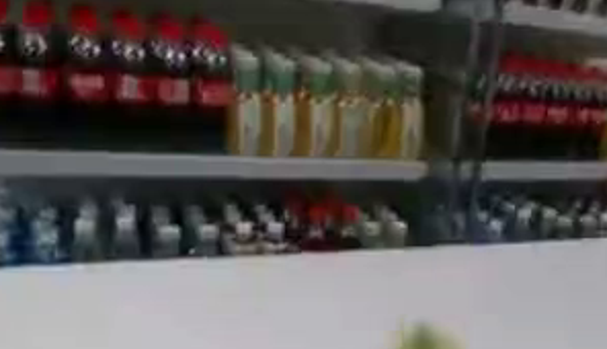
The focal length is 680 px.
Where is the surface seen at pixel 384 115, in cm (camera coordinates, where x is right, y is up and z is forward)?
(18.0, 12.5, 148.0)

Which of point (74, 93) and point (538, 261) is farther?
point (74, 93)

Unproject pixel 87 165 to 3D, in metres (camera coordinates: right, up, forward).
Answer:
(-0.376, 0.012, 1.274)

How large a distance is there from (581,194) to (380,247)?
0.76 metres

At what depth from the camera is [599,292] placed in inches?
23.99

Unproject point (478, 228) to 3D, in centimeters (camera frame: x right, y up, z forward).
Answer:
(43.6, -13.4, 163.6)

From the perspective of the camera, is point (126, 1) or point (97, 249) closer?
point (97, 249)

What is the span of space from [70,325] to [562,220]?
1.47 meters

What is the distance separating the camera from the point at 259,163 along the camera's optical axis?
53.56 inches

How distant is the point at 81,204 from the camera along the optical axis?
143.0 cm

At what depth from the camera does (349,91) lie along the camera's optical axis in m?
1.43

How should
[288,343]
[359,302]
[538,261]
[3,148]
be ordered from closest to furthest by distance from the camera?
1. [288,343]
2. [359,302]
3. [538,261]
4. [3,148]

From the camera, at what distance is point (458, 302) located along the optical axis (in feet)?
1.86

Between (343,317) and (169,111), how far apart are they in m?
0.89

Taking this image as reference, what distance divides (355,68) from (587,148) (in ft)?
2.29

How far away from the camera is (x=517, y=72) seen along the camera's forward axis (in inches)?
62.00

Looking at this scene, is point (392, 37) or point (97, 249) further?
point (392, 37)

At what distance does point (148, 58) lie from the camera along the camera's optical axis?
1.30m

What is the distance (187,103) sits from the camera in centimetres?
133.7

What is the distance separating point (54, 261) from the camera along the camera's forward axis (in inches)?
50.84

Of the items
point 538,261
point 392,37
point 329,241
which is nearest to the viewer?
point 538,261

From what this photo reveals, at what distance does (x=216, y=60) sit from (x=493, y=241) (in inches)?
30.40

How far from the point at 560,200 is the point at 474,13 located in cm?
73.8
